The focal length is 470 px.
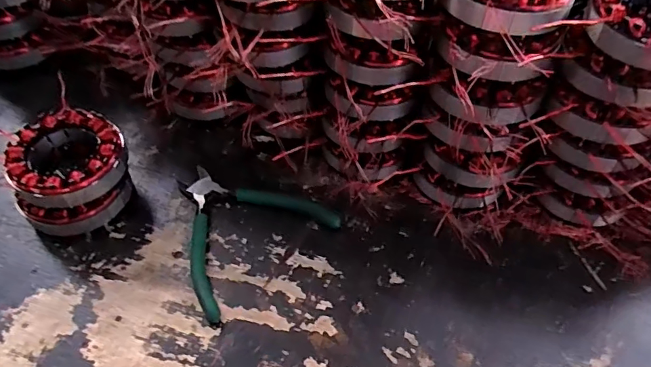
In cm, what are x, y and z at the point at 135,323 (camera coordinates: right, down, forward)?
(-14.4, 10.7, 35.2)

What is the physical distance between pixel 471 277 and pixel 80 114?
358mm

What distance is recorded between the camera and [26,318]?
356 millimetres

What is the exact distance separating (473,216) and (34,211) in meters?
0.372

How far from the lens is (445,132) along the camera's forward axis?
37.5 centimetres

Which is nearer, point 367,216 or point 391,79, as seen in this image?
point 391,79

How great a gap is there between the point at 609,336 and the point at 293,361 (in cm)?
24.3

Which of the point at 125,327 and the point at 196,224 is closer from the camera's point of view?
the point at 125,327

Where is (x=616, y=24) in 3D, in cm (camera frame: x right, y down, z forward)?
(18.2, -9.9, 29.1)

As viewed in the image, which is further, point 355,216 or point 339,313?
point 355,216

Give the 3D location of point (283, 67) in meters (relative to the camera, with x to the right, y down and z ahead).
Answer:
(-0.035, -0.098, 0.403)

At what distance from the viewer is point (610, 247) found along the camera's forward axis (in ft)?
1.294

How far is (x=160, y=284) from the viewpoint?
0.374m

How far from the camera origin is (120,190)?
1.322ft

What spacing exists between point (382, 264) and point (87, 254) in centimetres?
24.7

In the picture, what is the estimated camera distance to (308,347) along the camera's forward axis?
343 millimetres

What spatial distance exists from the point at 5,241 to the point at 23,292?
62 mm

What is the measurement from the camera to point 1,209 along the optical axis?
414 mm

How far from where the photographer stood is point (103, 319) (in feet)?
1.164

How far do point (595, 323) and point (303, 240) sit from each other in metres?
0.244

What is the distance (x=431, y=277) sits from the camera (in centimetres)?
38.3
